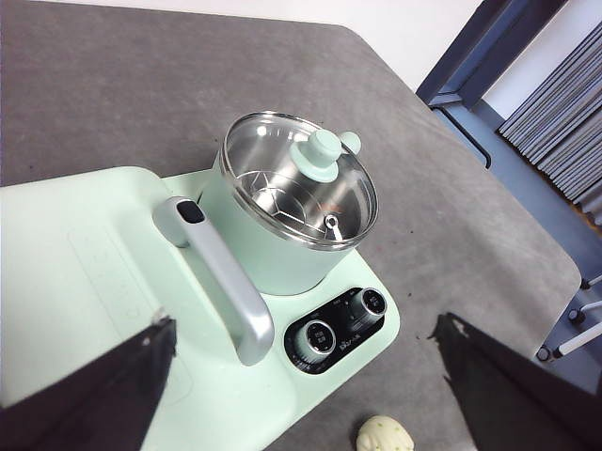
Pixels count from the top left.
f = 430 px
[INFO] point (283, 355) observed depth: 369 mm
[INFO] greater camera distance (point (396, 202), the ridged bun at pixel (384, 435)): point (396, 202)
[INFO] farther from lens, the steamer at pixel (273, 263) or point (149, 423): the steamer at pixel (273, 263)
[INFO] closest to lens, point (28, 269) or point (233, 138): point (28, 269)
